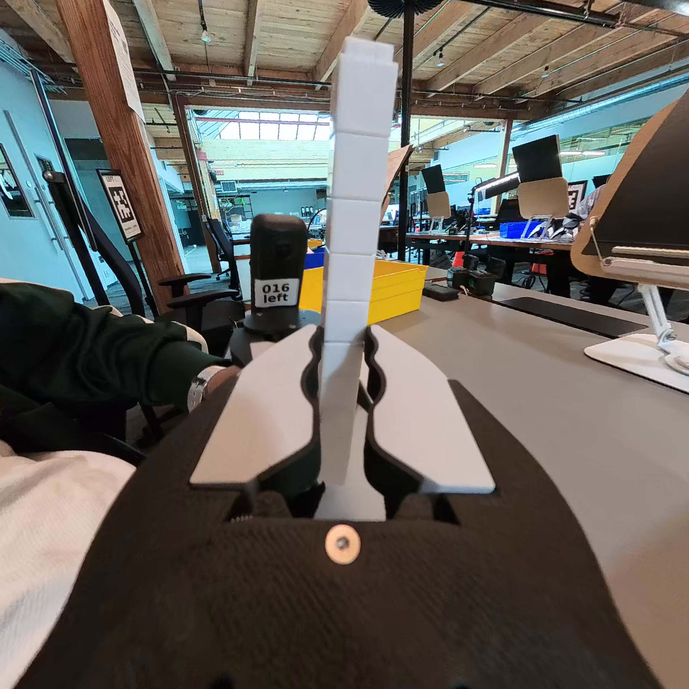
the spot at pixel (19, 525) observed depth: 7.1in
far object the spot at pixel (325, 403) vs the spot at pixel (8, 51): The spot at pixel (8, 51)
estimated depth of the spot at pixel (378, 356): 4.2in
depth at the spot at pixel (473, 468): 2.7in
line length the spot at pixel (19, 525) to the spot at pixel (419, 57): 266.0in
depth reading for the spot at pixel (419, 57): 185.8in
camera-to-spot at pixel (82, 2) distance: 48.2in
